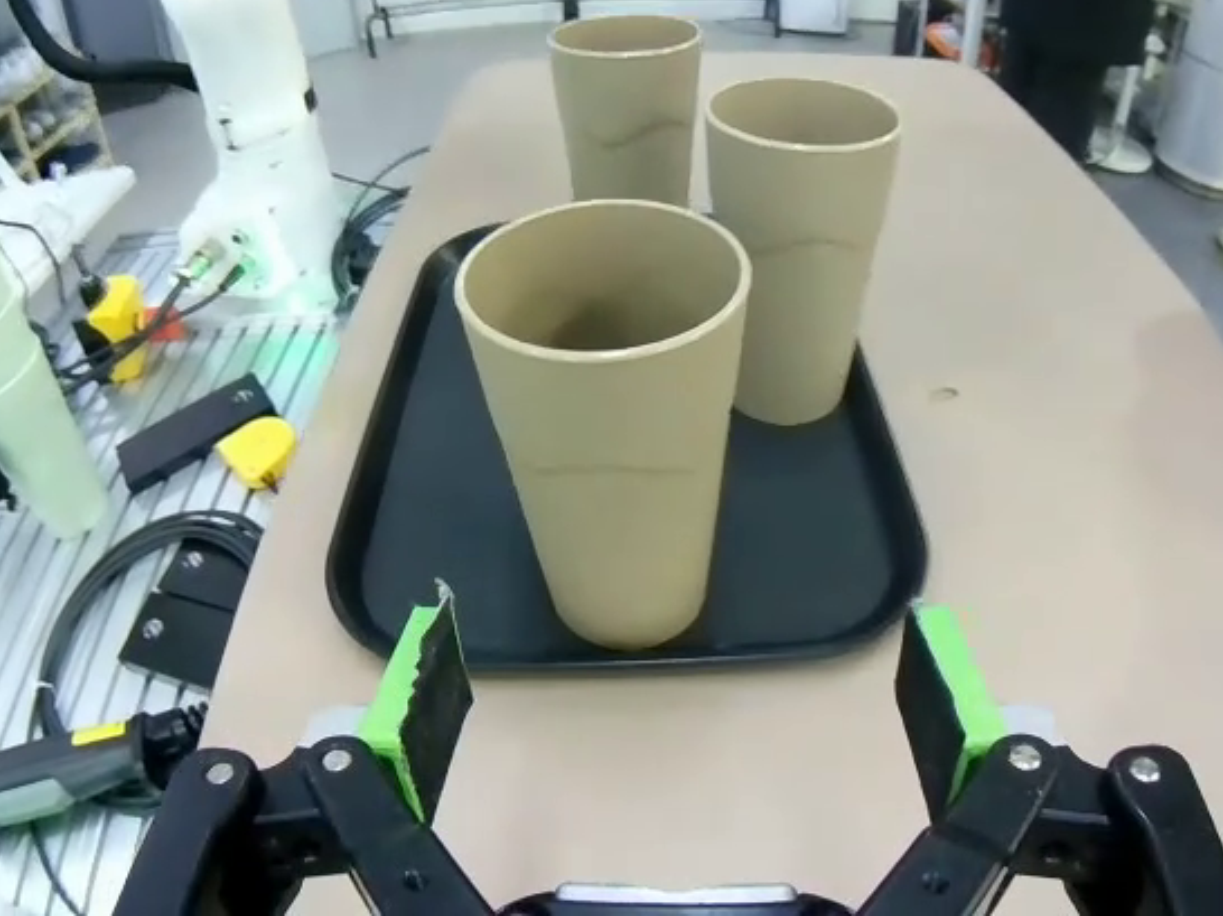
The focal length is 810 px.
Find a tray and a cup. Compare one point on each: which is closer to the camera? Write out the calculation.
Tray: at (820, 558), depth ≈ 34.6 cm
Cup: at (601, 310), depth ≈ 28.7 cm
Comparison: 28.7 < 34.6
Closer to the camera: cup
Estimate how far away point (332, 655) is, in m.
0.314
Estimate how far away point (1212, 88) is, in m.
2.337
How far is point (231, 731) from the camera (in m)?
0.283
